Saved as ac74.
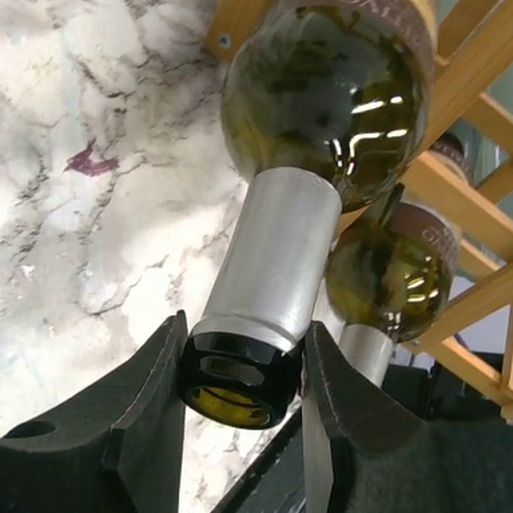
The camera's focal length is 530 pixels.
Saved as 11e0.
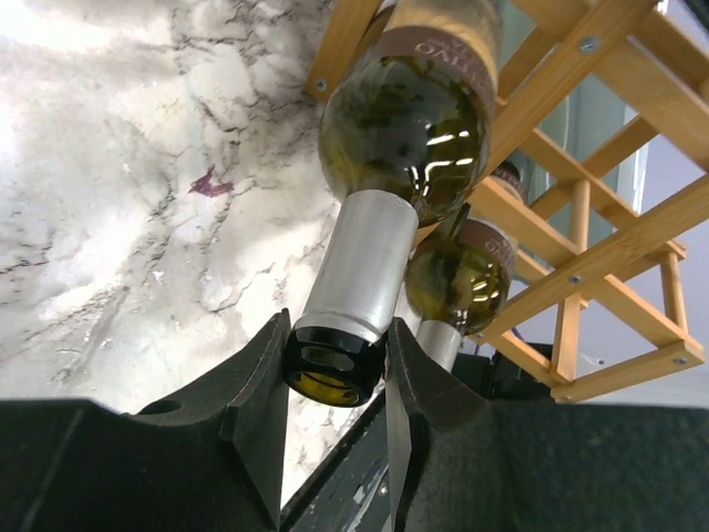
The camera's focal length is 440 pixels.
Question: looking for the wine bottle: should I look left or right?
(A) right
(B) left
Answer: (A)

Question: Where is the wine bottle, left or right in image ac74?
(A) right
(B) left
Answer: (A)

